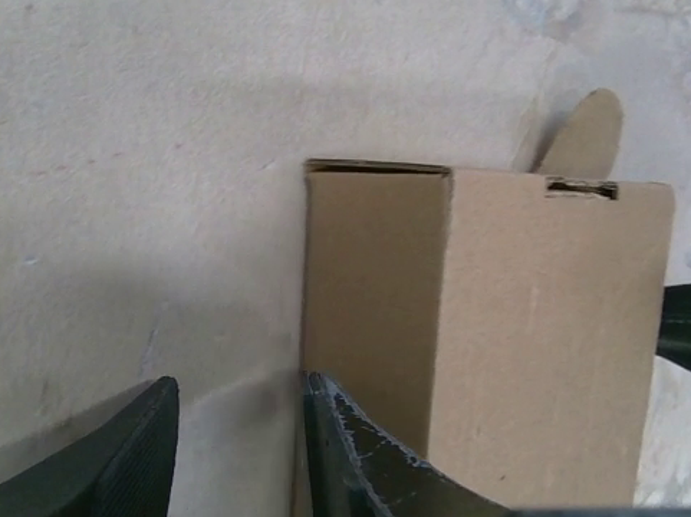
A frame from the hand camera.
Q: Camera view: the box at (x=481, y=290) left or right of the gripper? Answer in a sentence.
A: To bring the tool in line with the box at (x=481, y=290), nudge it right.
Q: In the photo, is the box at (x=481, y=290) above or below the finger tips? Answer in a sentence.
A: In the photo, the box at (x=481, y=290) is above the finger tips.
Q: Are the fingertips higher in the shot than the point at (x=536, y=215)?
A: No.
